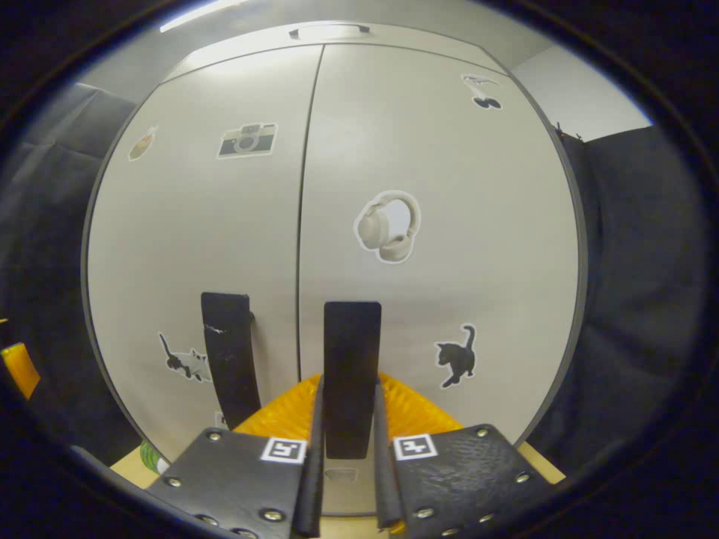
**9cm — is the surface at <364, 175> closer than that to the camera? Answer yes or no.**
No

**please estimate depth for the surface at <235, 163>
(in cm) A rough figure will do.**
13cm

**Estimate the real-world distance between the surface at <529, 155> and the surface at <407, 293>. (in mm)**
177mm

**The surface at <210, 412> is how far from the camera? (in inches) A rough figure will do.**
5in

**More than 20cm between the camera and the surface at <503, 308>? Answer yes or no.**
No

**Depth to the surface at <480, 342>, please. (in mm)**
139mm

